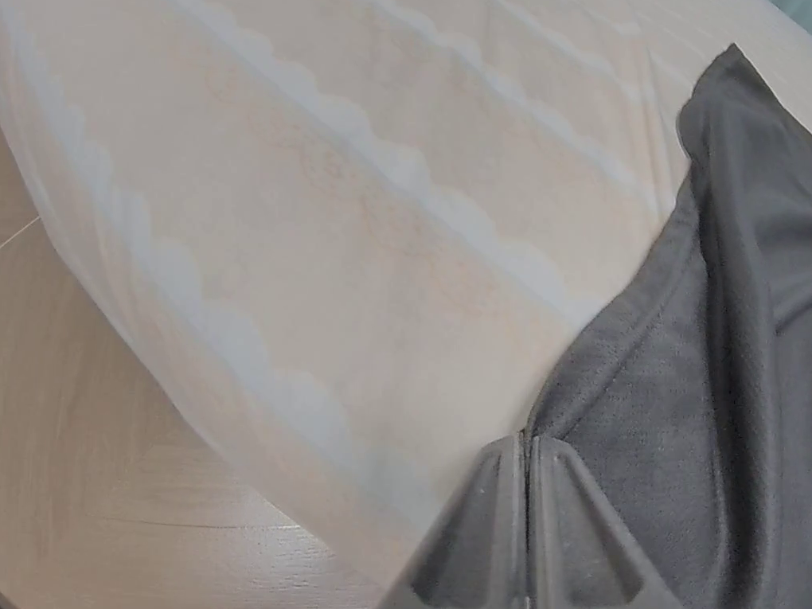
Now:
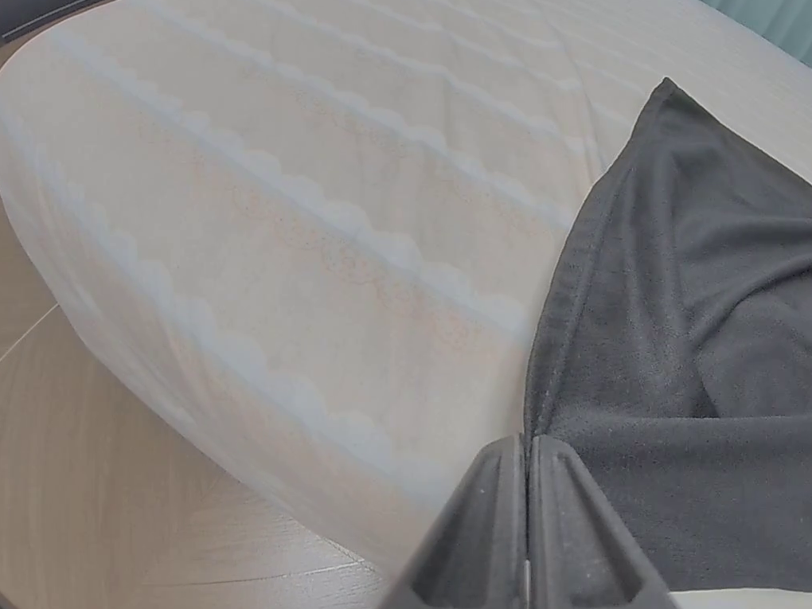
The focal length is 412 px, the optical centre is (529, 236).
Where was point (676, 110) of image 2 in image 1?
[738, 80]
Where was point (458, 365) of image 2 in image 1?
[459, 327]
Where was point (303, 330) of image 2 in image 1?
[256, 249]
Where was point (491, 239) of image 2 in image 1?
[523, 172]
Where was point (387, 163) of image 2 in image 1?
[405, 65]
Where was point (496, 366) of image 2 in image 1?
[510, 336]
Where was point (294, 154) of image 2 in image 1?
[293, 40]
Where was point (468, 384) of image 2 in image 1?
[468, 355]
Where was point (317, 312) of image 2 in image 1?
[279, 227]
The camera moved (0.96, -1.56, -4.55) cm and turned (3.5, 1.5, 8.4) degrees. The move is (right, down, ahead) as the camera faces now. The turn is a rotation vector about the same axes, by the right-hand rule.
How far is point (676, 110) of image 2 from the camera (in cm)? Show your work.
Same point in image 1: (738, 80)
Lens distortion: too large to triangulate
Depth by eye ≈ 36.8 cm
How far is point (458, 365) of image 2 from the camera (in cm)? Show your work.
Same point in image 1: (459, 327)
Lens distortion: small
Without the rotation = (459, 327) rotated by (-3.5, -1.5, -8.4) degrees = (463, 364)
Parallax in x = 463 - 458 = 5 px, too small to triangulate
Depth by eye ≈ 16.0 cm
